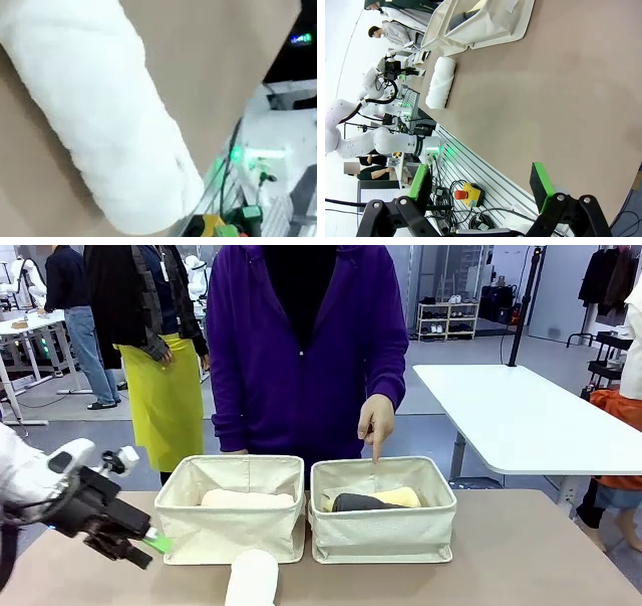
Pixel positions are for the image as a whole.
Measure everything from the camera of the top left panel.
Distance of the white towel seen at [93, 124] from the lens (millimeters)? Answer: 267 mm.
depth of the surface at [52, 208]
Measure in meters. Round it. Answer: 0.30 m.
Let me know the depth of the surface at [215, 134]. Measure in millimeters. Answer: 503 mm.
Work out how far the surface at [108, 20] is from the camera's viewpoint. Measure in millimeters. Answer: 255 mm.
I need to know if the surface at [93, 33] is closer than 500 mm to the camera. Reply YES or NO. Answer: YES.
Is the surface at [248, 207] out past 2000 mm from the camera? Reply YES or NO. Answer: NO.
